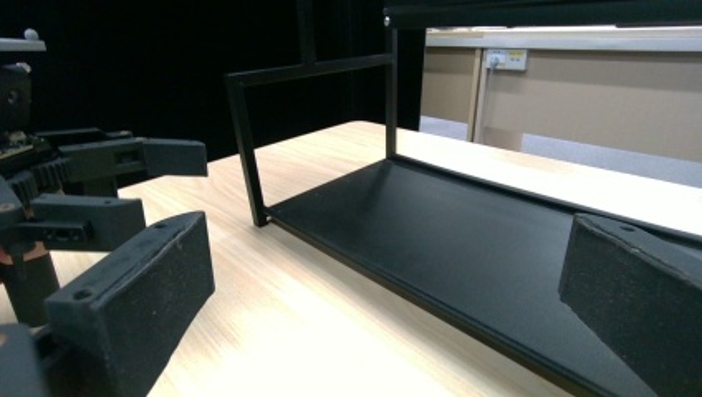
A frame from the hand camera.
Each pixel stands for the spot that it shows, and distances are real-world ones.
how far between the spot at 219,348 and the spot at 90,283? 22 cm.
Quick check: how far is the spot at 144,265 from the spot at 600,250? 10 cm.
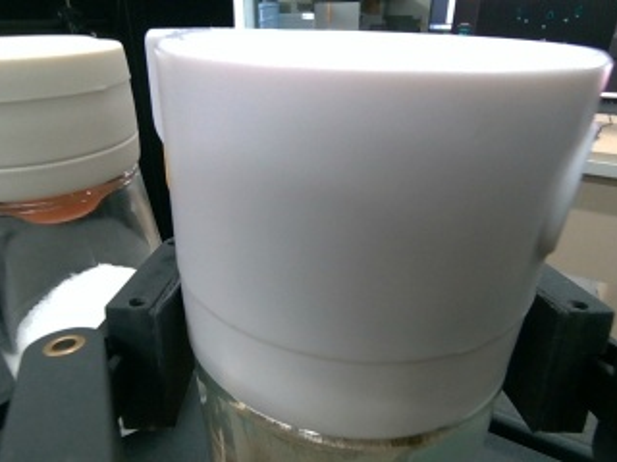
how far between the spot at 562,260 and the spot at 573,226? 14 cm.
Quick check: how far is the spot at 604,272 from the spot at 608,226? 18 cm.
